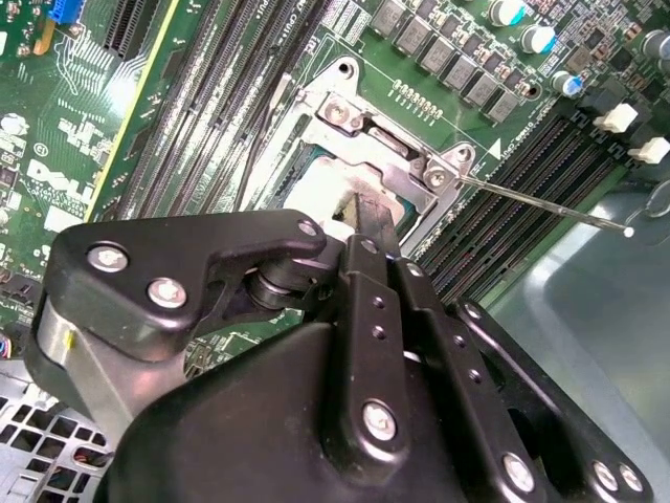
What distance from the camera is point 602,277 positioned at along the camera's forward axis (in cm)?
16.3

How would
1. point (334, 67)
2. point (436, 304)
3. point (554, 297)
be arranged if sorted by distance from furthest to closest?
1. point (554, 297)
2. point (334, 67)
3. point (436, 304)

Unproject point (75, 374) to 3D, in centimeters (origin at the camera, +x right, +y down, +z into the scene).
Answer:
(-4.6, 2.3, 7.3)

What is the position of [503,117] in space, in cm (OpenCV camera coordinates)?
(6.1, -4.7, 15.0)

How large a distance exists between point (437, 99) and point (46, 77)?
140 mm

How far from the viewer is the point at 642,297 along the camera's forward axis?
0.477 ft

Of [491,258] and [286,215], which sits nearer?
[286,215]

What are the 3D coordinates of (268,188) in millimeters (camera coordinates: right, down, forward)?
(-26, -24, 167)

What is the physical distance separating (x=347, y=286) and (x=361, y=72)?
0.282 ft

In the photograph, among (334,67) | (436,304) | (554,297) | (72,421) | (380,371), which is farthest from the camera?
(72,421)

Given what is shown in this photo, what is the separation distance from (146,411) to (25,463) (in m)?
0.232

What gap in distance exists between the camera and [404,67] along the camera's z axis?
0.482ft

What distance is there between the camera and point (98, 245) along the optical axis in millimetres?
74

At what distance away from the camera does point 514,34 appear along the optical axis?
0.465 ft

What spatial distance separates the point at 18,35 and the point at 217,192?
7.6 cm

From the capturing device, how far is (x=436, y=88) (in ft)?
0.495

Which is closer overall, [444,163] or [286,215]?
[286,215]

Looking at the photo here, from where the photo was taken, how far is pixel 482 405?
0.259 feet

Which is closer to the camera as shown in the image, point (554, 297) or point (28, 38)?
point (28, 38)

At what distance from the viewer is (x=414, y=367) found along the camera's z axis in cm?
9.4

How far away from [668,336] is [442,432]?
0.336 ft

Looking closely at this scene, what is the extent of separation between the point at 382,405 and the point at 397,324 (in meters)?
0.027

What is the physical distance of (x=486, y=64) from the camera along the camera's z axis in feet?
0.480
